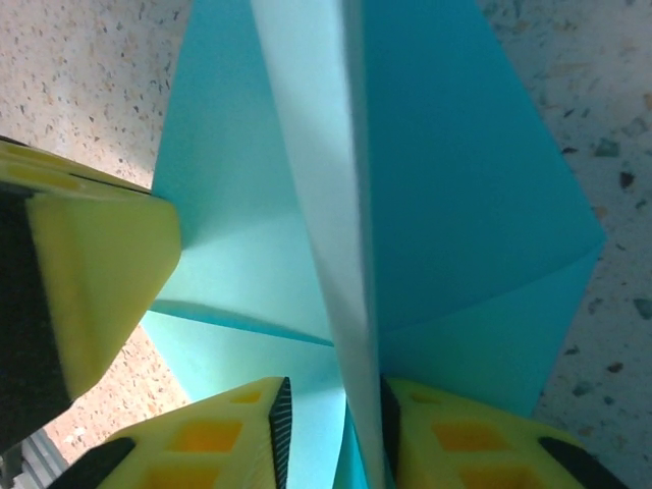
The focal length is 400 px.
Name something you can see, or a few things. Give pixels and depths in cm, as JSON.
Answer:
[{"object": "paper plane", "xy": [458, 183], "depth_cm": 7.3}]

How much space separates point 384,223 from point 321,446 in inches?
2.70

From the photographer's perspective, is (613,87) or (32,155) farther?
(32,155)

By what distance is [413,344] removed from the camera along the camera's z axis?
83 mm

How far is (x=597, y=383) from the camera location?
70mm

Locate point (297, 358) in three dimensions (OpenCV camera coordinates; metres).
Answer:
(-0.008, 0.028, 0.103)

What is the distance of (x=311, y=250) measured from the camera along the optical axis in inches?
3.53

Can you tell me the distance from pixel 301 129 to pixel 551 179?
0.047m

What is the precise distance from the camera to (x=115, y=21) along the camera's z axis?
13.1 cm

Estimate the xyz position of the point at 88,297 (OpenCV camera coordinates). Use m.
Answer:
(-0.037, 0.008, 0.061)

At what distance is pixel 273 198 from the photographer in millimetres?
91

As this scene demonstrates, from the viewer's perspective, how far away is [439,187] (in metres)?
0.075

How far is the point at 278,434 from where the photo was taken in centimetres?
8.3

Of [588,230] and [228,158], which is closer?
[588,230]

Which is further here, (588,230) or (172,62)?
(172,62)

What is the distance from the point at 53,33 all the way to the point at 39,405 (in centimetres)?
15.7

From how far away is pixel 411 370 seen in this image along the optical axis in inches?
3.36
